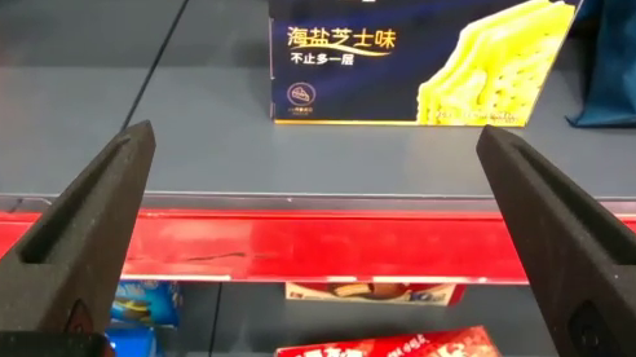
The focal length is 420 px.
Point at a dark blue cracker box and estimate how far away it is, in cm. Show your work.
Location: (431, 34)
Endpoints: (269, 26), (568, 31)
Apparent size = √((568 - 269)² + (31 - 26)²) = 299 px
Actual size ≈ 16.3 cm
Distance from the camera = focal length · actual size / apparent size = 420 · 16.3 / 299 = 22.9 cm
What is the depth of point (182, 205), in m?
0.230
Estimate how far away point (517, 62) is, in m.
0.241
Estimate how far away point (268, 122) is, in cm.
28.0
